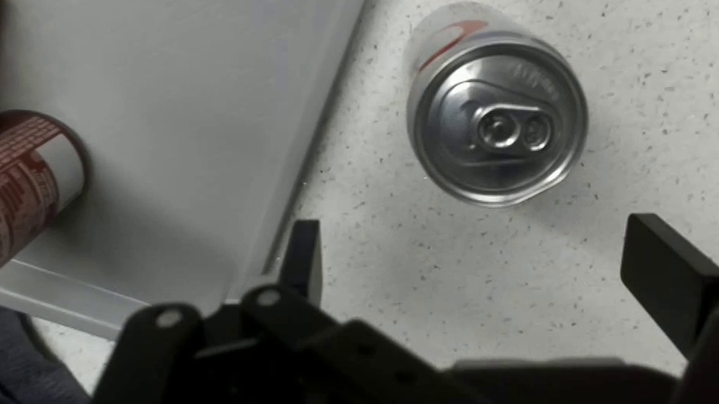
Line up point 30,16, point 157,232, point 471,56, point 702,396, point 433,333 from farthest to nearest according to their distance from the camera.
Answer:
point 433,333 > point 157,232 > point 30,16 > point 471,56 > point 702,396

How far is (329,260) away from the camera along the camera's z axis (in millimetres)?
319

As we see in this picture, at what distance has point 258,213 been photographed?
0.307 meters

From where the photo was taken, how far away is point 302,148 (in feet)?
0.898

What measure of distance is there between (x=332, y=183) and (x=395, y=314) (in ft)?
0.296

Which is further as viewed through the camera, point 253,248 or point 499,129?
point 253,248

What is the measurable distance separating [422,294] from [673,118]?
0.526 ft

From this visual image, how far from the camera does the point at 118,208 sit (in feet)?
1.011

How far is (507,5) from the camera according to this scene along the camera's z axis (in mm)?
256

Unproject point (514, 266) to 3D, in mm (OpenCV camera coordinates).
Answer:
(87, 36, 316)

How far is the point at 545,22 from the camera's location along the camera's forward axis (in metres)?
0.259

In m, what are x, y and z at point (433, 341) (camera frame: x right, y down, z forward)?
(0.045, 0.083, 0.341)

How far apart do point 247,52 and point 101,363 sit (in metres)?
0.222

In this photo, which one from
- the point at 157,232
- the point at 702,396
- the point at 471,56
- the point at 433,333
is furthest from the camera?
the point at 433,333

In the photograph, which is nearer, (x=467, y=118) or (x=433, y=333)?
(x=467, y=118)

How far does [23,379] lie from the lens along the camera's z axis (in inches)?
14.05

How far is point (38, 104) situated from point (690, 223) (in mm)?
344

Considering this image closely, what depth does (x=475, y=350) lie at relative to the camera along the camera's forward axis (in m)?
0.342

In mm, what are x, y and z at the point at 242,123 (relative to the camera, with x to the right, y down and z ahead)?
(-59, -40, 284)

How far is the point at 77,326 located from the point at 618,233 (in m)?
0.306

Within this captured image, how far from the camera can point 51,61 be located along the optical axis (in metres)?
0.273

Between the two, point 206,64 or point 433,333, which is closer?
point 206,64

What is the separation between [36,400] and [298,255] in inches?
12.48
